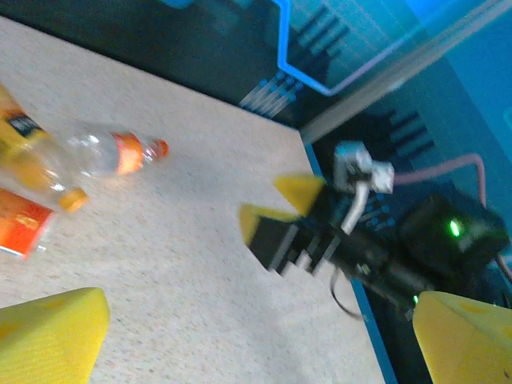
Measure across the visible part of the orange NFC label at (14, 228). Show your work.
True span ~ 5.1 cm
Edge pixels: (6, 249), (27, 200)
Span in pixels = sqrt((27 - 6)**2 + (249 - 200)**2) = 53 px
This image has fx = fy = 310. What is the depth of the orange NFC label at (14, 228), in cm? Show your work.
Depth = focal length * true span / span in pixels = 310 * 5.1 / 53 = 29.8 cm
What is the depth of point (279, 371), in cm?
50.9
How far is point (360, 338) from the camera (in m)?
0.703
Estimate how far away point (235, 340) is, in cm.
48.0
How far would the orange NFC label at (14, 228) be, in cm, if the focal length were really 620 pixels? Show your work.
Depth = focal length * true span / span in pixels = 620 * 5.1 / 53 = 59.7 cm
